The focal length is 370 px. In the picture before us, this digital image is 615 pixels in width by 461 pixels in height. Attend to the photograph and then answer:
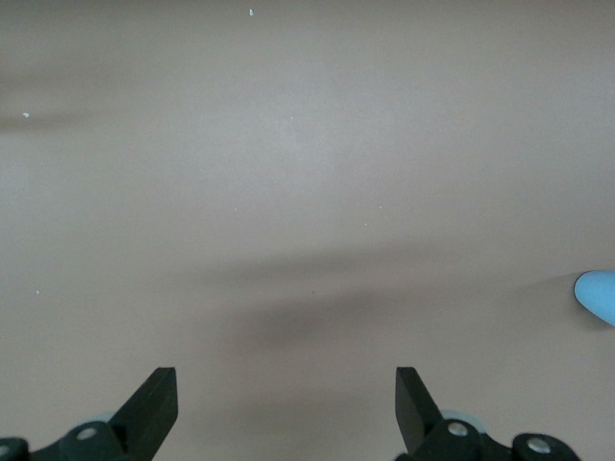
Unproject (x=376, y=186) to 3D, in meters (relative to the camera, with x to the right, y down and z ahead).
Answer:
(0.091, -0.066, 0.517)

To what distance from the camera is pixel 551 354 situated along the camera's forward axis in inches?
21.81

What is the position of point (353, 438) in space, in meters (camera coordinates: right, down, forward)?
(0.065, 0.313, 0.568)

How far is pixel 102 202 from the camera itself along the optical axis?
0.516 m

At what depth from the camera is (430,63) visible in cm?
49.5

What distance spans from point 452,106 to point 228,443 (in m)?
0.593

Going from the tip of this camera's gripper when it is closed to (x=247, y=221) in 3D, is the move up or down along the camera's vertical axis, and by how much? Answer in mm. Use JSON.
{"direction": "up", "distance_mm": 81}

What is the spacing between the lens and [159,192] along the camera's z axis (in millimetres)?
515

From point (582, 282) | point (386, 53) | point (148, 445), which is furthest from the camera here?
point (582, 282)

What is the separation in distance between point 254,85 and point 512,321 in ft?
1.638

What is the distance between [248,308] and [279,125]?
0.262 m

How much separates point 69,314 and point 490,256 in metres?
0.615

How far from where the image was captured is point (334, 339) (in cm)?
54.7

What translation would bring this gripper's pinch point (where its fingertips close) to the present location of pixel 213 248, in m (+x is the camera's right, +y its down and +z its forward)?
(-0.126, -0.043, 0.362)

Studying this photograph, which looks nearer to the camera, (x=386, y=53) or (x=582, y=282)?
(x=386, y=53)

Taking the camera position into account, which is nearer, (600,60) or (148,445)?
(148,445)

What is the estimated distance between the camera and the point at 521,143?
1.675 feet

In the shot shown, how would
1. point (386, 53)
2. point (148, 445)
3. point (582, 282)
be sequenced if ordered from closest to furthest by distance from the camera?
point (148, 445) → point (386, 53) → point (582, 282)

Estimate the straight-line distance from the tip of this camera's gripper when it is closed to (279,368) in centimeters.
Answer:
41.3

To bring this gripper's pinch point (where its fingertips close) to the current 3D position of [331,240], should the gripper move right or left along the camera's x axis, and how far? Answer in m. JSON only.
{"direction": "right", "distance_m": 0.039}

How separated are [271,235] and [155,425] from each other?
40.1 cm

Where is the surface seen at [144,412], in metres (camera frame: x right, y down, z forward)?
(-0.055, 0.059, 0.122)

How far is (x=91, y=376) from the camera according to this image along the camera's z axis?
1.809ft

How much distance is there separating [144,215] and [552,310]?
60.5 centimetres

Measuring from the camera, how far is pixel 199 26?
485mm

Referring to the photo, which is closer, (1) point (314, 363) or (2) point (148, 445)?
(2) point (148, 445)

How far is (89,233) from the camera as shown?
52.2cm
